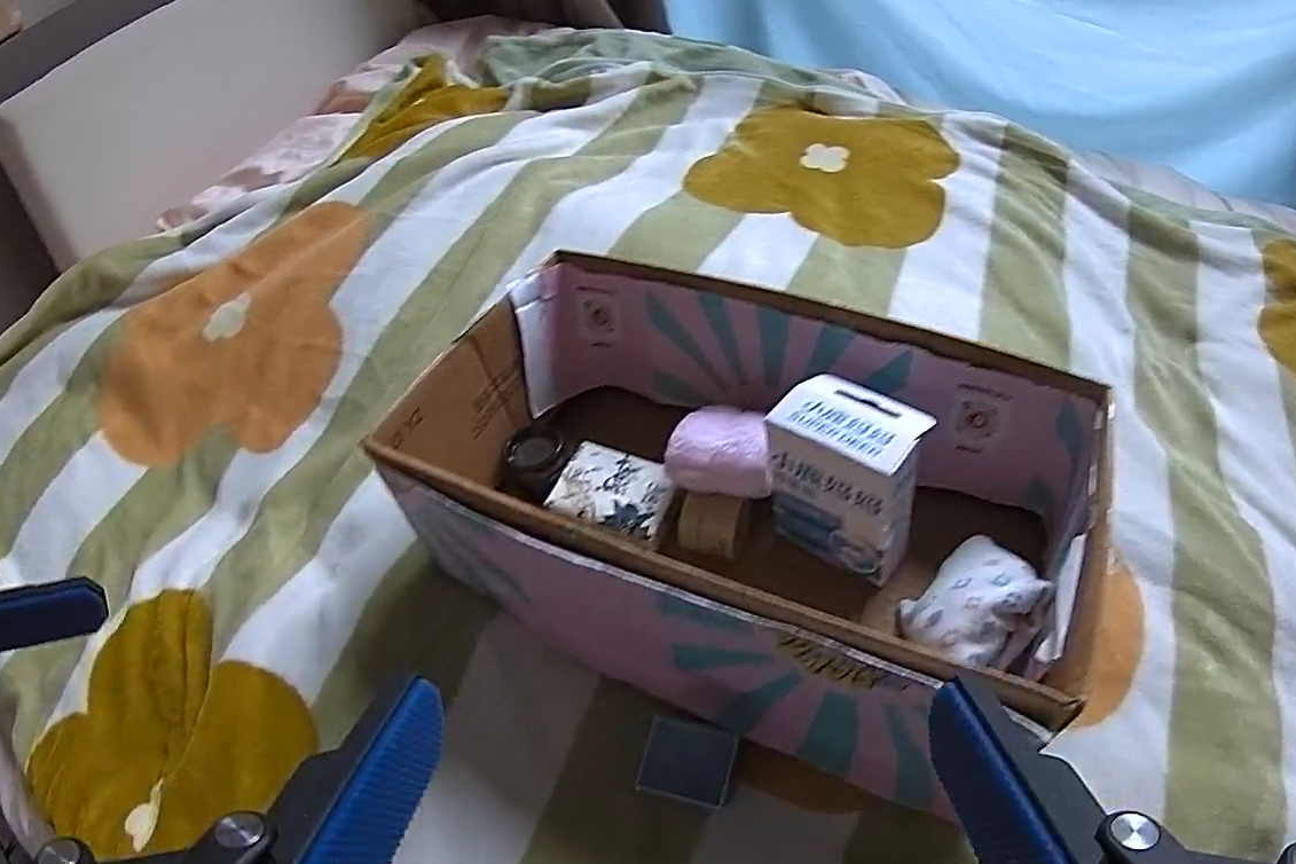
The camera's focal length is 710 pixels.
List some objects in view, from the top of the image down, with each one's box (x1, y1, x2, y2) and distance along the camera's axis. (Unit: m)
1. pink cardboard box: [367, 252, 1112, 812]; 0.239 m
2. white product box: [765, 374, 936, 584]; 0.289 m
3. pink cloth bundle: [665, 407, 771, 498]; 0.336 m
4. small dark round jar: [501, 423, 572, 505]; 0.386 m
5. white product box: [544, 441, 676, 547]; 0.366 m
6. brown tape roll: [677, 493, 751, 559]; 0.346 m

